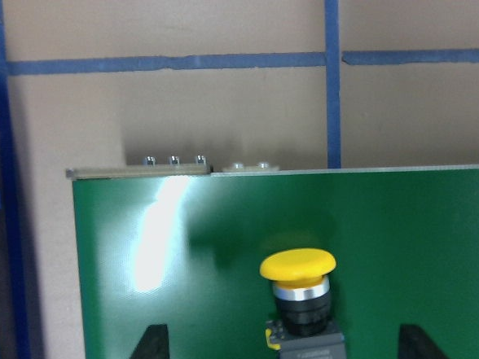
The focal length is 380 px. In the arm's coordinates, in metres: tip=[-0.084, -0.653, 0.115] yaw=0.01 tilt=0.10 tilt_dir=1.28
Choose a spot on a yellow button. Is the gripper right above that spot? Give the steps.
Yellow button: pixel (300, 268)
Going straight down, the gripper lands at: (278, 298)
Gap right in the picture ≈ 0.012 m
Gap up in the picture ≈ 0.017 m
Picture right, in the arm's axes = (cos(yaw), sin(yaw)) = (cos(0.01), sin(0.01)) = (1.000, 0.010)
Picture up, in the arm's axes = (-sin(yaw), cos(yaw)) = (-0.010, 1.000)
Move = gap right * picture right + gap up * picture up = 0.012 * (1.000, 0.010) + 0.017 * (-0.010, 1.000) = (0.012, 0.017) m
Target = tip + move = (-0.084, -0.653) + (0.012, 0.017) = (-0.072, -0.636) m
Length of the move = sqrt(0.012^2 + 0.017^2) = 0.021 m
Lined up (within 0.02 m)? 0.021 >= 0.02, so no
